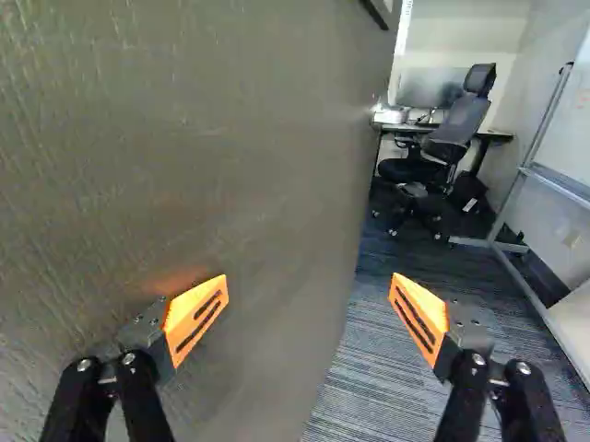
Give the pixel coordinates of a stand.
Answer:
[571,110]

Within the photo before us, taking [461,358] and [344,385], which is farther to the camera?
[344,385]

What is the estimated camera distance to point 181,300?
0.138 m

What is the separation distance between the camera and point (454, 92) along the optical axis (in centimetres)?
222.6

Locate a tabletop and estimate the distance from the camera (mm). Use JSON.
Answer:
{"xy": [493, 137], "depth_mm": 2071}

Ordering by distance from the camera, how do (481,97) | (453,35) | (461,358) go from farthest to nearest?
(453,35)
(481,97)
(461,358)

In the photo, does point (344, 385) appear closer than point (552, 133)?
Yes

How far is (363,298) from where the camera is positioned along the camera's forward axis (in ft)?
4.225

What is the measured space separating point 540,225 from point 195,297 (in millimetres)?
2252

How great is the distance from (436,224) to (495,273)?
64.3 cm

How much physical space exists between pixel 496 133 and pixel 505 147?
0.171 m

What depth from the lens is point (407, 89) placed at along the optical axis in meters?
2.325

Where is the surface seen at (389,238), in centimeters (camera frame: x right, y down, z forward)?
(71.6, 7.2, 183.1)

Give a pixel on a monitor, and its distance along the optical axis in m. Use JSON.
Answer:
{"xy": [425, 88], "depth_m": 2.280}

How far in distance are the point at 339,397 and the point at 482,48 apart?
3205mm

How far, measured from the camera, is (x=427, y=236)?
187.4 centimetres

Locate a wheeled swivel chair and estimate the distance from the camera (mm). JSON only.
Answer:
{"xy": [453, 129], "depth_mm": 1680}

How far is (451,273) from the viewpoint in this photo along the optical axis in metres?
1.484

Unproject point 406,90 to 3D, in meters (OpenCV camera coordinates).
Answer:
(1.098, -1.501, 2.335)

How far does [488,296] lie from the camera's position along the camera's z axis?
4.296 ft

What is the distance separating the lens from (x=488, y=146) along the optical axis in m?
2.366
